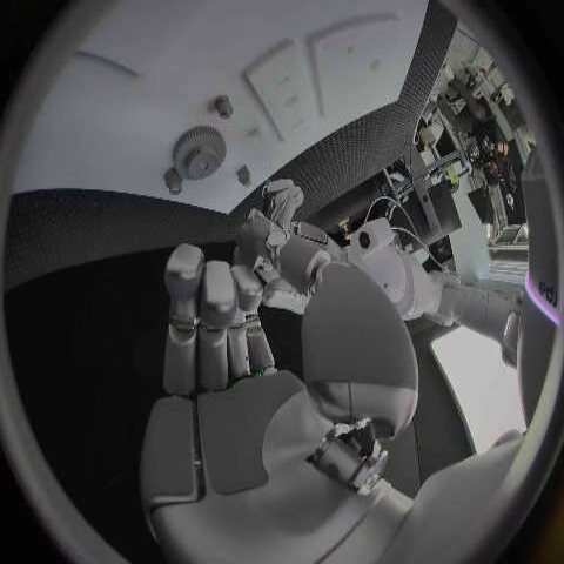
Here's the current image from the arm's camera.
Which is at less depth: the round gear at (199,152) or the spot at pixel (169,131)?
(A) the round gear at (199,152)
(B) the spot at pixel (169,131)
B
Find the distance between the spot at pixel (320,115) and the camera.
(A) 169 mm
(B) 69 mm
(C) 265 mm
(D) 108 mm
A
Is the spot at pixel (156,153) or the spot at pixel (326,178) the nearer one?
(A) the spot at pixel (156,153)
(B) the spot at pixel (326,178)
A
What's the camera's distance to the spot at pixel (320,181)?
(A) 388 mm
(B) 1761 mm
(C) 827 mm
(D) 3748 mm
A
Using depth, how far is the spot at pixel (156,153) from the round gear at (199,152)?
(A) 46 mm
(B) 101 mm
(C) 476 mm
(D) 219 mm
A
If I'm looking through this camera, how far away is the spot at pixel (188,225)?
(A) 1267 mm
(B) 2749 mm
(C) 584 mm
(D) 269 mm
D
